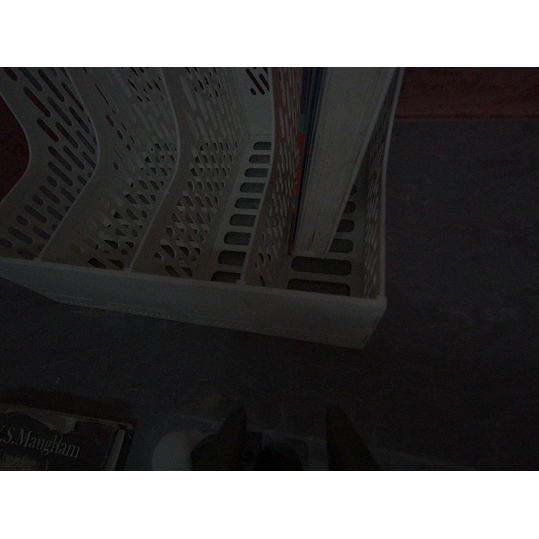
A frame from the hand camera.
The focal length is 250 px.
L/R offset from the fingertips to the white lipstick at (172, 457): left by 2 in
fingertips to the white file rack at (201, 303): 4 in
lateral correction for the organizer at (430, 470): right
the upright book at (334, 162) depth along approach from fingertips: 4 in
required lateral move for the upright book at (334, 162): right
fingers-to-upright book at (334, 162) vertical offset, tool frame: up by 3 in
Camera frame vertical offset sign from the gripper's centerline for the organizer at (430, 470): down
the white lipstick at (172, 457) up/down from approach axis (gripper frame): down by 1 in
